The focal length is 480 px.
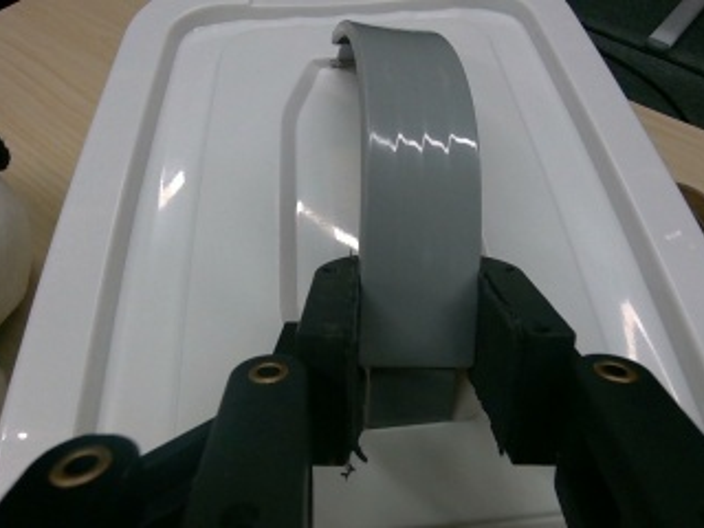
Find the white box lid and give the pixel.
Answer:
(183, 254)

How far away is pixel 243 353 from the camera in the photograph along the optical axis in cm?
14.9

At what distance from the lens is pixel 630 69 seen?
1317 mm

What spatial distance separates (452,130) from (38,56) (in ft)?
1.377

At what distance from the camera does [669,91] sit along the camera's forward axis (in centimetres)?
127.4

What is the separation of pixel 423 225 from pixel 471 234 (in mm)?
10

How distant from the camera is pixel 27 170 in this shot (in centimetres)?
32.5

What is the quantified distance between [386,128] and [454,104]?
0.020 m

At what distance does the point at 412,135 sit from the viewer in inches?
4.07

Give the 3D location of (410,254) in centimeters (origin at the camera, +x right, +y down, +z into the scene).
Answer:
(1.2, -0.2, 9.6)

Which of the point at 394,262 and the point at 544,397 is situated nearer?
the point at 544,397

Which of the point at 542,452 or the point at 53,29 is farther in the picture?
the point at 53,29

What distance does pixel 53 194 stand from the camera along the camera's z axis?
312 mm

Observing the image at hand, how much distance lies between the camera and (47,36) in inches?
16.04

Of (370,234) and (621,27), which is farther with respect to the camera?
(621,27)

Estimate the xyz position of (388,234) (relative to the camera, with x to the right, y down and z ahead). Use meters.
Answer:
(0.007, -0.006, 0.096)

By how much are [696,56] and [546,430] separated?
1.732 metres

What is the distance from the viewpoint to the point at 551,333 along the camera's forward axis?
0.241ft
